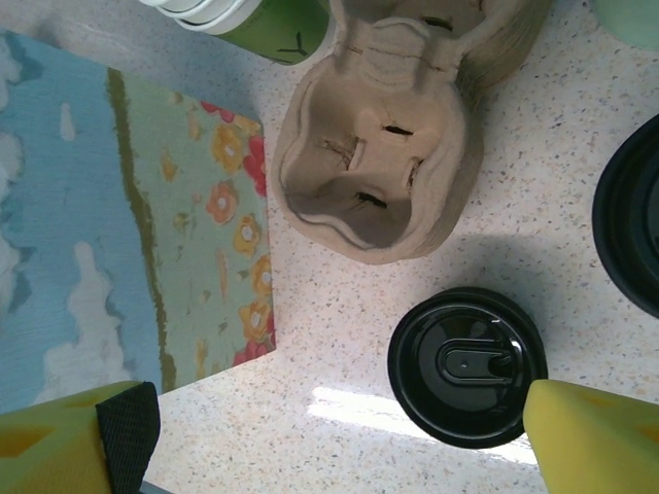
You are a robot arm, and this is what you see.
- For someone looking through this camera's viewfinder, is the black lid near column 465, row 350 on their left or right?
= right
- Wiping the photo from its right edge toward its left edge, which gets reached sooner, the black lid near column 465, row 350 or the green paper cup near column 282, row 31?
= the black lid
